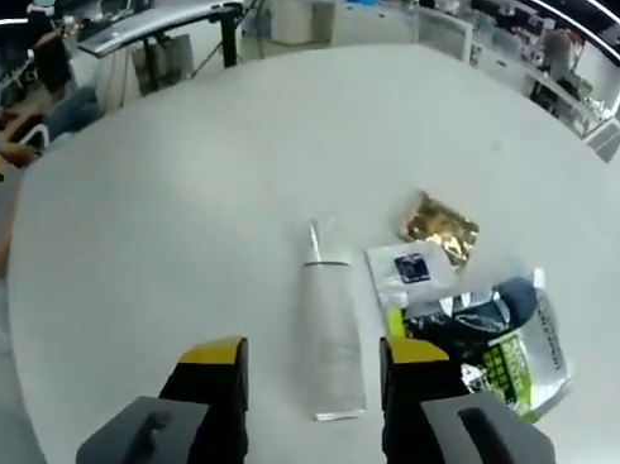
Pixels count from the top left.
The white bench @ (x=141, y=247) has a depth from the camera of 17.8cm.
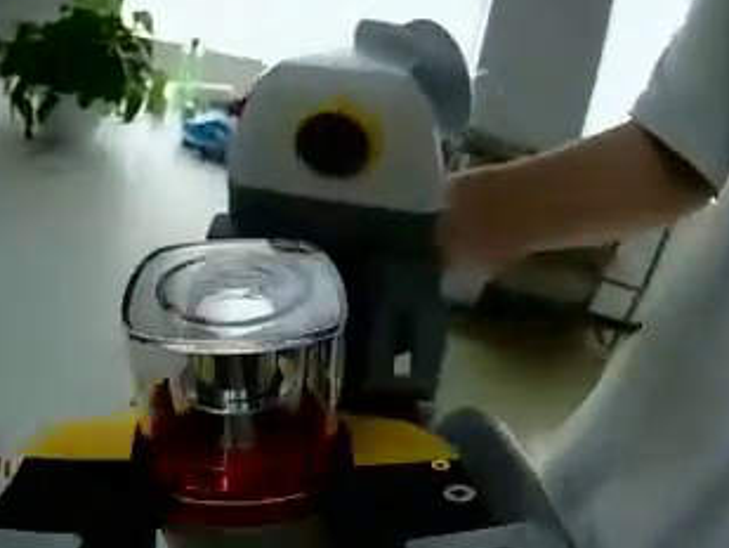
The potted plant @ (x=79, y=62) has a depth from the camera of 76.5cm.
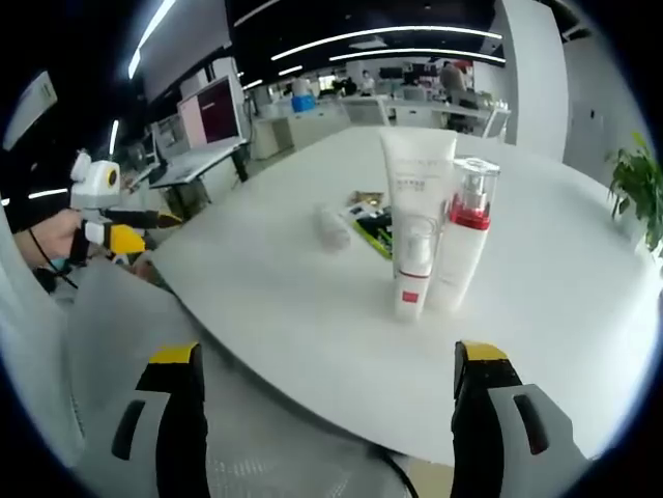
The spot at pixel (x=328, y=108) has a depth from the camera of 246.9cm.
